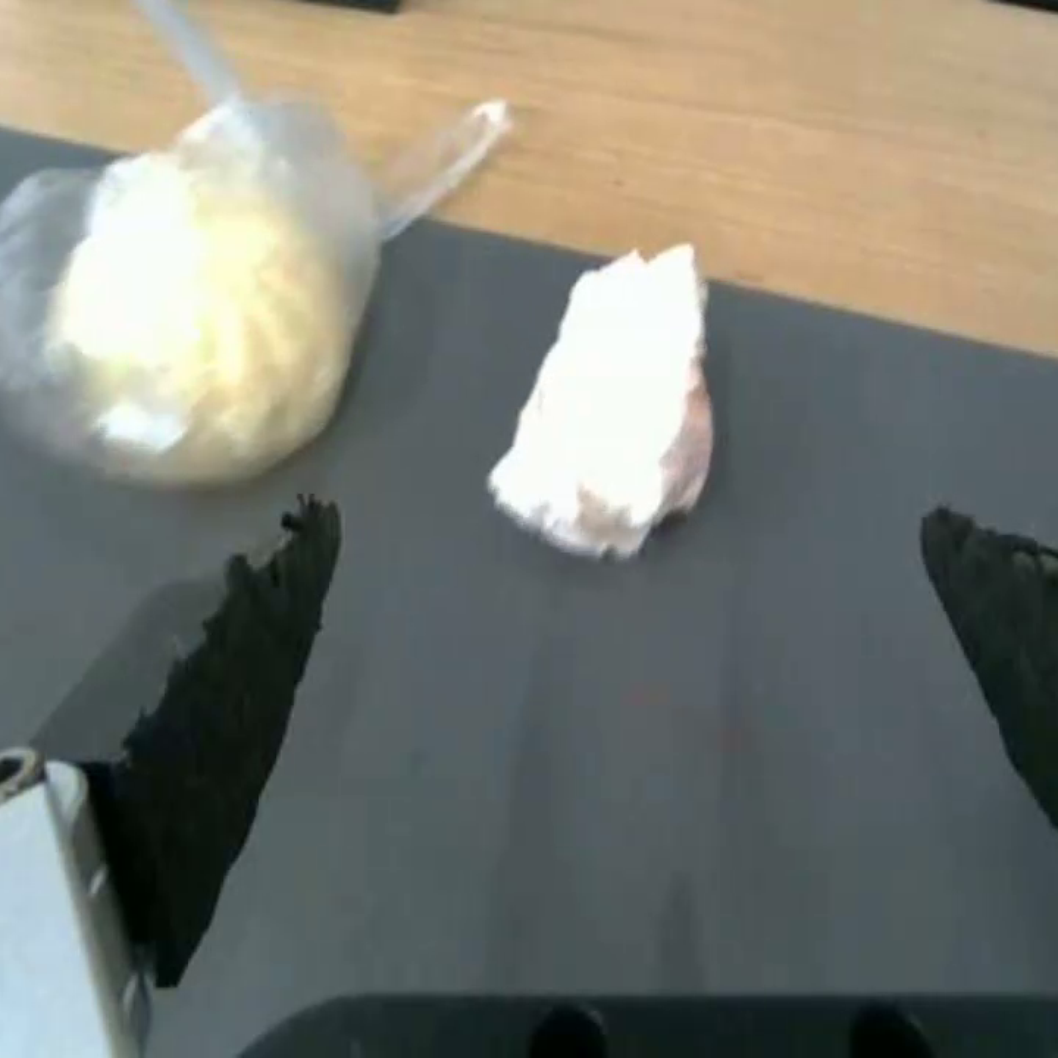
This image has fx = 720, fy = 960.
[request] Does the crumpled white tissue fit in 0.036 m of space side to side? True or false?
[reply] False
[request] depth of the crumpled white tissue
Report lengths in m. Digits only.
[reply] 0.208
